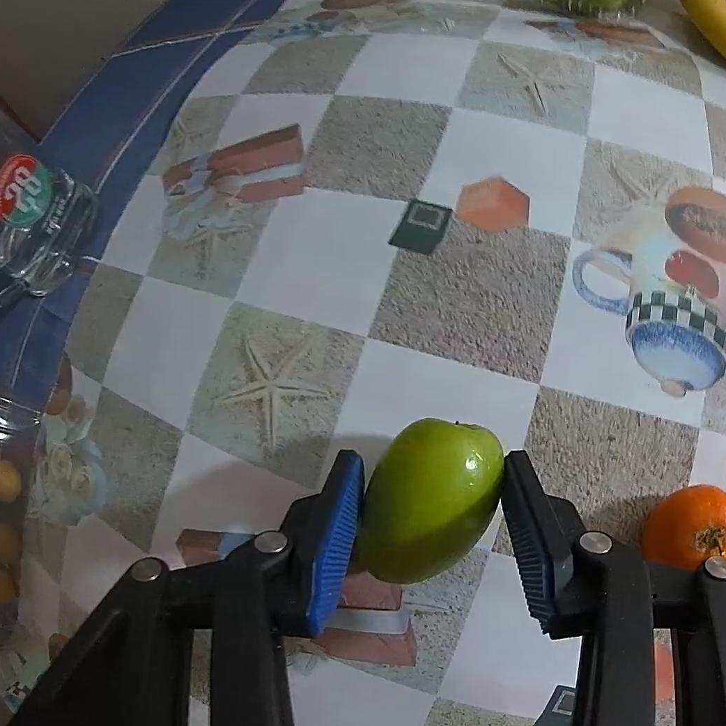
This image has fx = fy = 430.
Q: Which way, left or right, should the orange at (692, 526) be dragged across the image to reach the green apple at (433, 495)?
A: Left
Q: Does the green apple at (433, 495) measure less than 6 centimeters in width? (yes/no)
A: Yes
